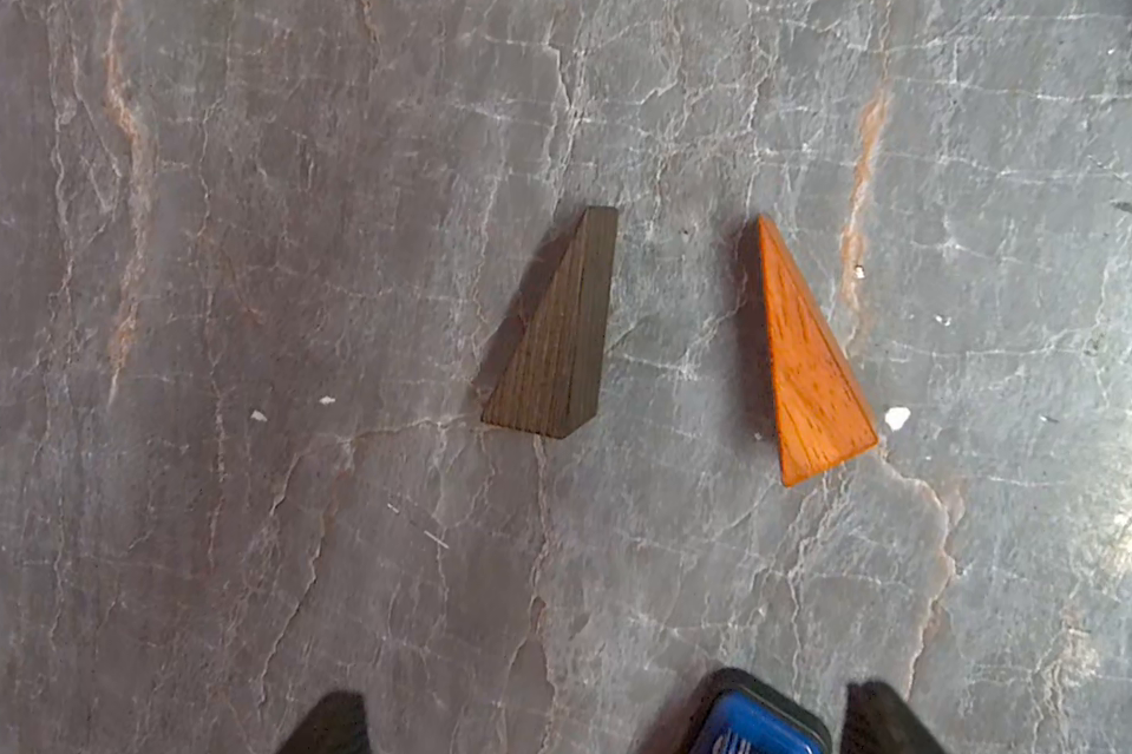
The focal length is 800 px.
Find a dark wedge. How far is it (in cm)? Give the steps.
Pixel: (554, 334)
Opposite edges: (531, 431), (618, 233)
Apparent size = sqrt((618 - 531)^2 + (431 - 233)^2) = 216 px
Actual size: about 5.9 cm
Distance from the camera = focal length * actual size / apparent size = 800 * 5.9 / 216 = 21.9 cm
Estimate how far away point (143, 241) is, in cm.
29.0
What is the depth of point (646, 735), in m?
0.243
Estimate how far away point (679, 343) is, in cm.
23.4
